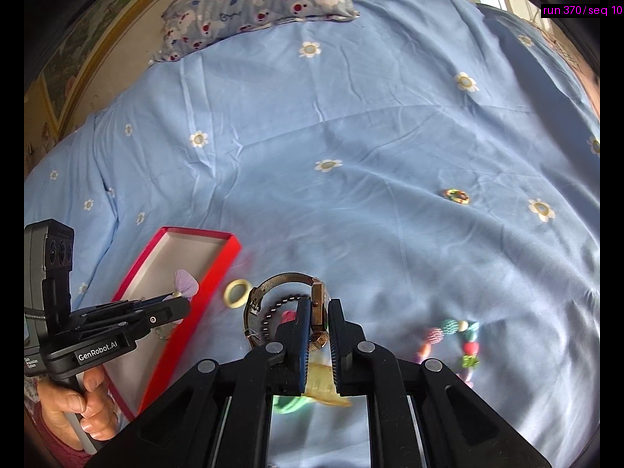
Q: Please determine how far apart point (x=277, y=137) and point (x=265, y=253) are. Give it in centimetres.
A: 27.1 centimeters.
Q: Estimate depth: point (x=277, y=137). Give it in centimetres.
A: 41.0 centimeters.
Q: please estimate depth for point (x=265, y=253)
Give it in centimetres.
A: 26.9 centimeters.
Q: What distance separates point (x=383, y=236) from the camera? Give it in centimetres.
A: 21.4 centimeters.
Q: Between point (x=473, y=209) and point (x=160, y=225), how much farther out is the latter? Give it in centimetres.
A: 26.4 centimeters.
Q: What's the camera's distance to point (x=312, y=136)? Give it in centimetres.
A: 38.7 centimeters.
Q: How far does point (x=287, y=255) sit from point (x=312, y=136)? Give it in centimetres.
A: 26.1 centimeters.
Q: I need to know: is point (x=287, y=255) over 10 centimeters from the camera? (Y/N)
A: Y.
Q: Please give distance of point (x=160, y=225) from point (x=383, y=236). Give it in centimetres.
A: 52.2 centimeters.
